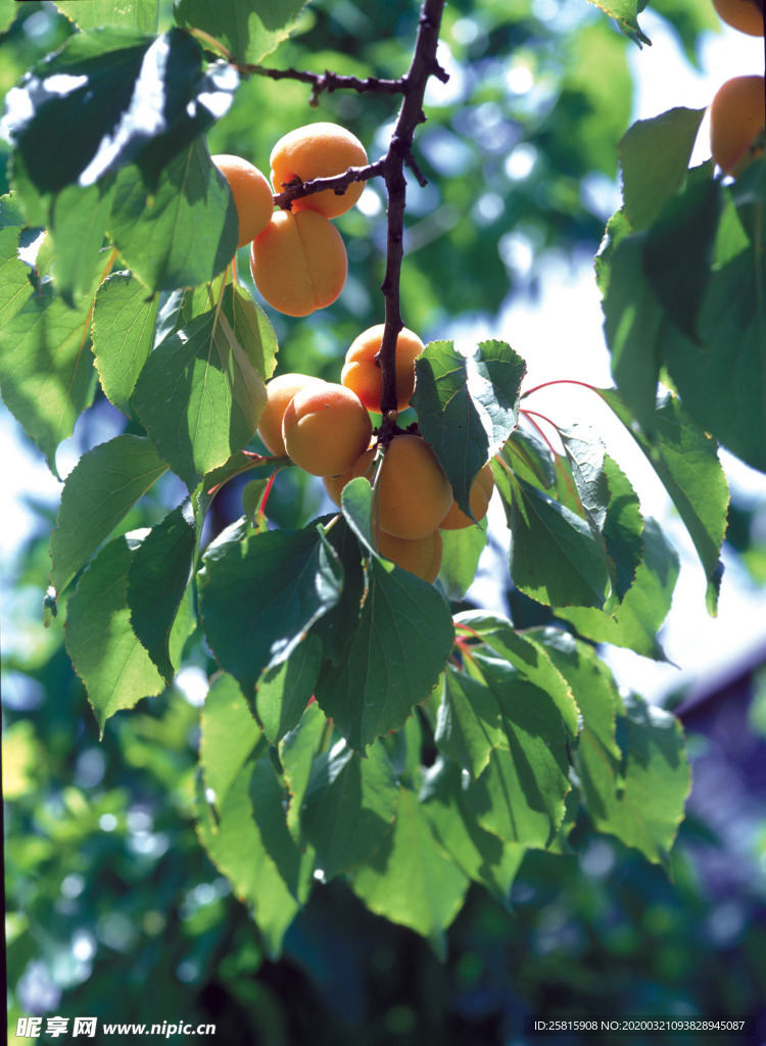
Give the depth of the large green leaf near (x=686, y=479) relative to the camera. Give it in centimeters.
about 50.0 centimetres
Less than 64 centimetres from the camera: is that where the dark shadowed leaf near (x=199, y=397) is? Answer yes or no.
yes
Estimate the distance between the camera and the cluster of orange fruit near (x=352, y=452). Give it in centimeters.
about 49.8 centimetres
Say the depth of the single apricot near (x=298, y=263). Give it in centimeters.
about 49.2 centimetres
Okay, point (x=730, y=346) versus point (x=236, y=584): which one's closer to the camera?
point (x=730, y=346)
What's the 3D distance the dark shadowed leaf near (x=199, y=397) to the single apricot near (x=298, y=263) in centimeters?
about 7.0 centimetres
